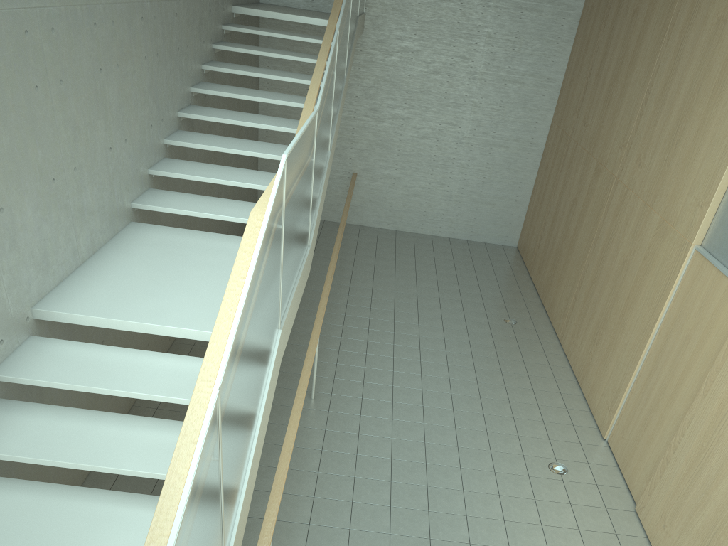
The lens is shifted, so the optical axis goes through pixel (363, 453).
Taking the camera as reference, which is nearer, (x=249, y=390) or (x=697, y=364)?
(x=249, y=390)

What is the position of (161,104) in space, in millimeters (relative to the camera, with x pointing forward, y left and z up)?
(5526, 1851, 3193)

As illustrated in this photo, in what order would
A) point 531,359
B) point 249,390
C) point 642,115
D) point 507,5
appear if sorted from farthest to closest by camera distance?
point 507,5, point 531,359, point 642,115, point 249,390

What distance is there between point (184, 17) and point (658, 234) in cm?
498

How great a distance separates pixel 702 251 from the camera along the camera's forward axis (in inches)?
192

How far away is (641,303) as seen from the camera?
5.78 m

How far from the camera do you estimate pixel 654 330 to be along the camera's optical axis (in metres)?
5.49

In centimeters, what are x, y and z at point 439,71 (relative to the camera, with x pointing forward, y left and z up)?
(933, -117, 591)

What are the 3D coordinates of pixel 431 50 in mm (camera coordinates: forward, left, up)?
(9176, -1021, 6122)

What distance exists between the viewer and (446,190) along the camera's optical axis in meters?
10.4

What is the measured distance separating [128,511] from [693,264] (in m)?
4.76

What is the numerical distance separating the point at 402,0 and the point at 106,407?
7.74 meters

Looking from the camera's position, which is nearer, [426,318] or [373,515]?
[373,515]

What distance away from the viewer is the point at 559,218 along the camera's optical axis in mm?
8658

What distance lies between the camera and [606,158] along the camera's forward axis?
7129mm

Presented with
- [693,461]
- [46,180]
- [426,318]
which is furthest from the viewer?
[426,318]

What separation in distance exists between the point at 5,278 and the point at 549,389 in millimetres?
5464

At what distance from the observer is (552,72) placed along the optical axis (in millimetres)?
9270

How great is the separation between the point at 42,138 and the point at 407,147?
24.9 ft

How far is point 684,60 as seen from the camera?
18.2 ft

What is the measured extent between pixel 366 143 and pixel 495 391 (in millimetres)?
5662

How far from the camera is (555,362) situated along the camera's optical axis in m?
7.52
